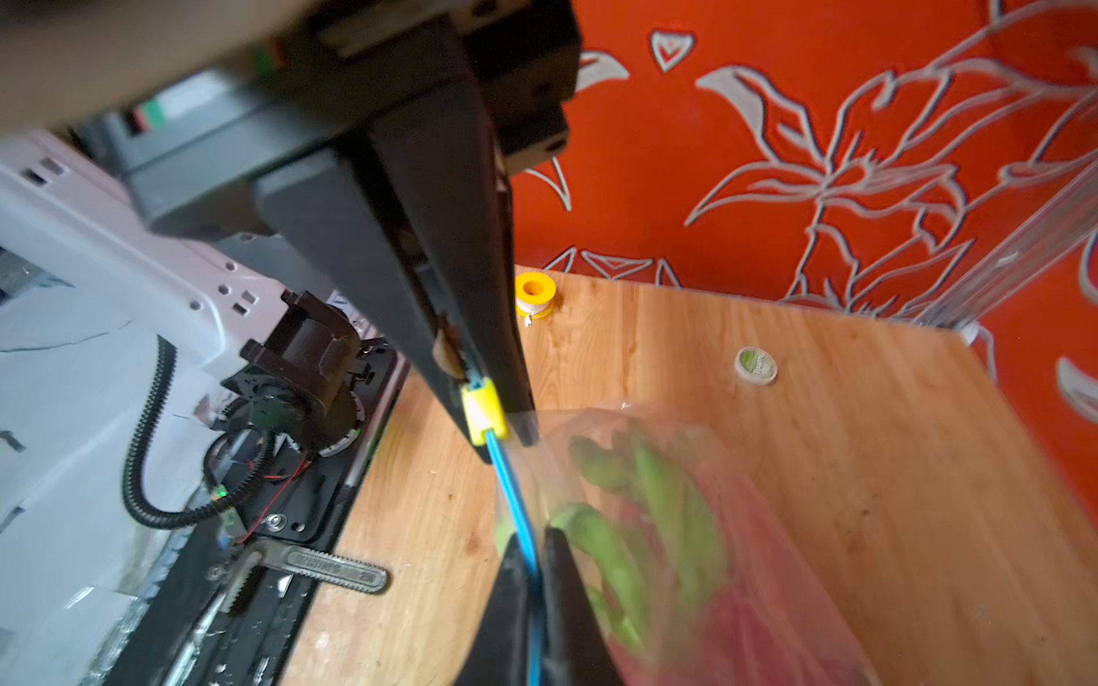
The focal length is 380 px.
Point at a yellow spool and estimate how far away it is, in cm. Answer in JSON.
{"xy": [535, 289], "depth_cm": 51.7}
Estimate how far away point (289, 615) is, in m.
0.305
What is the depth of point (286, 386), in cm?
27.6
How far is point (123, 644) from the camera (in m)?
0.288
